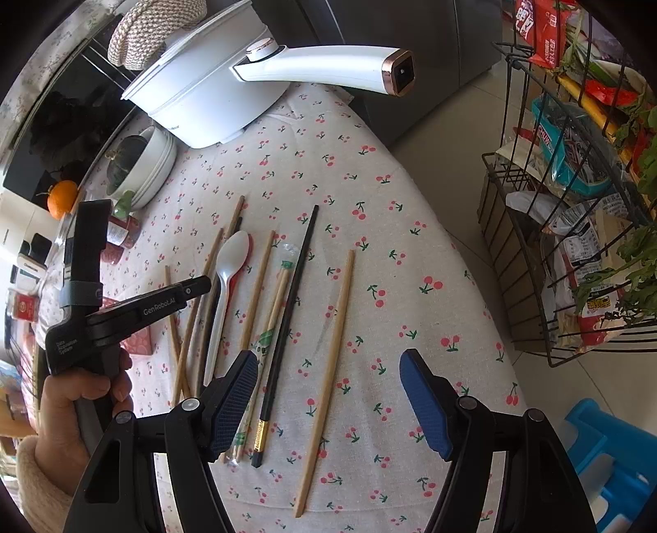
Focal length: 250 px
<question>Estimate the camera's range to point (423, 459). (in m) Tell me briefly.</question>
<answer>Measured from the camera, point (423, 459) is 0.142 m away.</answer>
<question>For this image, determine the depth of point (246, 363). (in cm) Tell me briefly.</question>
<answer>Looking through the camera, point (246, 363) is about 10.2 cm away.</answer>
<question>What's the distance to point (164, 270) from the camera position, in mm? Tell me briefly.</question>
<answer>Looking through the camera, point (164, 270) is about 287 mm away.</answer>
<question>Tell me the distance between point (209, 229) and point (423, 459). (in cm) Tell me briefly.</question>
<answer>A string stretched from point (209, 229) to point (423, 459) would measure 31.4 cm.</answer>
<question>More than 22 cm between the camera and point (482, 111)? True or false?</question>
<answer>true</answer>
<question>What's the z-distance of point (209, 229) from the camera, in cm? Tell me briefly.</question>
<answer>The distance from the camera to point (209, 229) is 27.2 cm.</answer>
